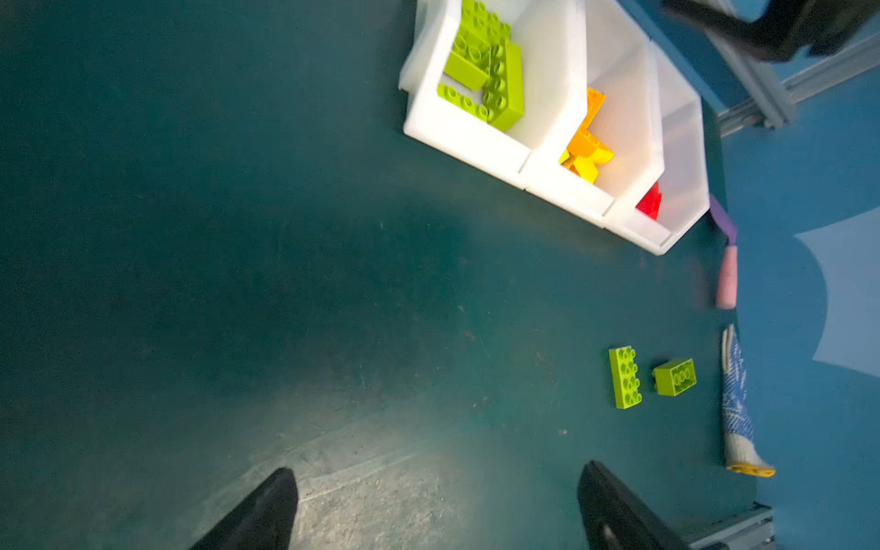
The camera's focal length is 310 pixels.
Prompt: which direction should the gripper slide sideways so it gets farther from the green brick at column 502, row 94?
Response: left

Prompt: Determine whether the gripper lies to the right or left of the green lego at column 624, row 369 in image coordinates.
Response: left

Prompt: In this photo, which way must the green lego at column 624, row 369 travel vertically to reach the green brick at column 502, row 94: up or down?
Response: up

